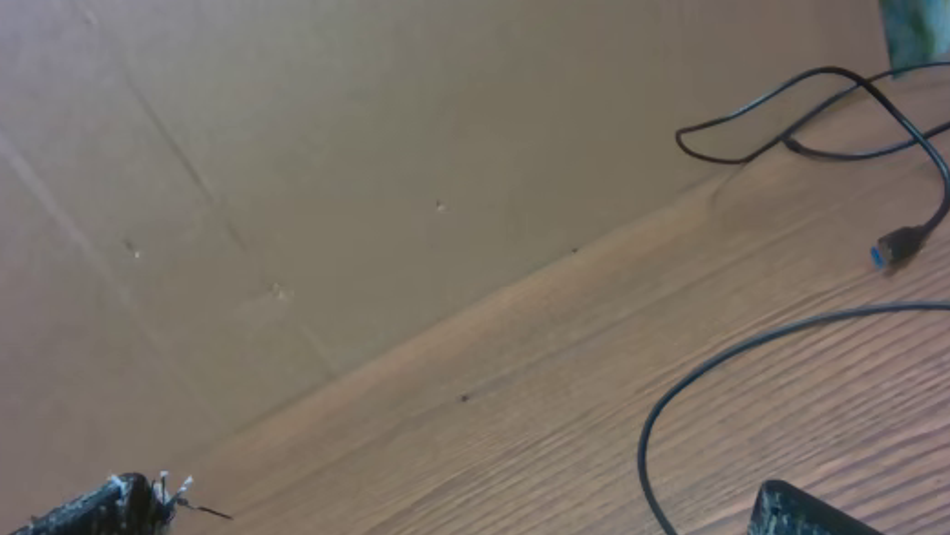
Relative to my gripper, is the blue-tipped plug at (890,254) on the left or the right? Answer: right
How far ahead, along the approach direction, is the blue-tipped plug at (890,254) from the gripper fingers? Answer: 11.0 in
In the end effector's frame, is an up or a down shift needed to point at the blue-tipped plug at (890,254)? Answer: down
